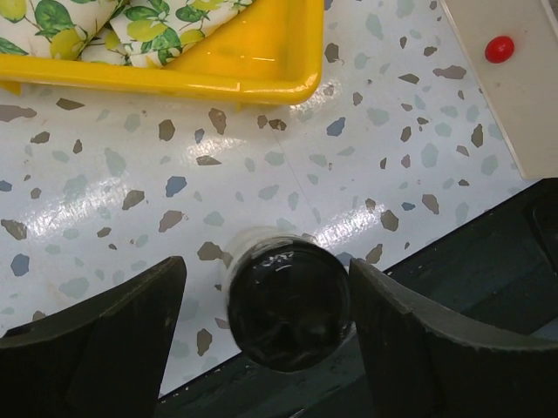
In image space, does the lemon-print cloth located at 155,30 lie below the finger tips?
no

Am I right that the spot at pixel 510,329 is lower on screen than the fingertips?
yes

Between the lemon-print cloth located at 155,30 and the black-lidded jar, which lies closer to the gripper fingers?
black-lidded jar

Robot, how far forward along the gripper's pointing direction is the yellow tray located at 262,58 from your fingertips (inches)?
7.2

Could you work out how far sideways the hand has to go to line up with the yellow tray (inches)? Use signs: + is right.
-0.3

